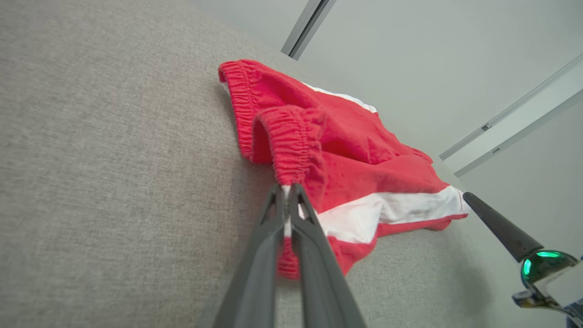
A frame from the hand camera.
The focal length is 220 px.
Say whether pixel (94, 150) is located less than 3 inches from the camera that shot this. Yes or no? no
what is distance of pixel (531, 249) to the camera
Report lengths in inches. 7.6 inches
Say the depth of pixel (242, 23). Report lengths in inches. 22.5 inches
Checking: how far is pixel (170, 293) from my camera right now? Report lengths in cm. 9.5 centimetres
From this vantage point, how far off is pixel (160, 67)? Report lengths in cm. 16.4 centimetres
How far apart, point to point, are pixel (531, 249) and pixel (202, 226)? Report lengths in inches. 11.1 inches
